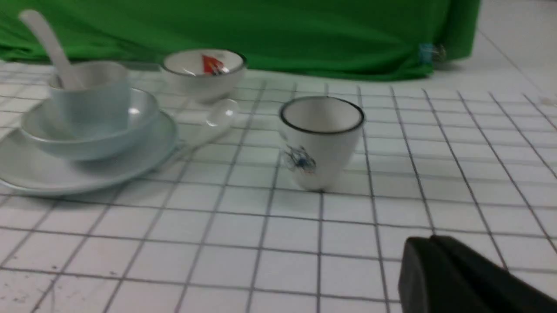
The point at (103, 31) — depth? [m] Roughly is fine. roughly 0.67 meters
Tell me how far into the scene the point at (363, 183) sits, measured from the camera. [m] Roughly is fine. roughly 0.41 meters
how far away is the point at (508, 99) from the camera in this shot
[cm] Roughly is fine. roughly 62 centimeters
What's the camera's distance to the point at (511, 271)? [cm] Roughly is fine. roughly 32 centimeters
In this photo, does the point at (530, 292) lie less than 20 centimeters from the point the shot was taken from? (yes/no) yes
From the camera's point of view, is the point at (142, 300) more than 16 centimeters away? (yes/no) yes
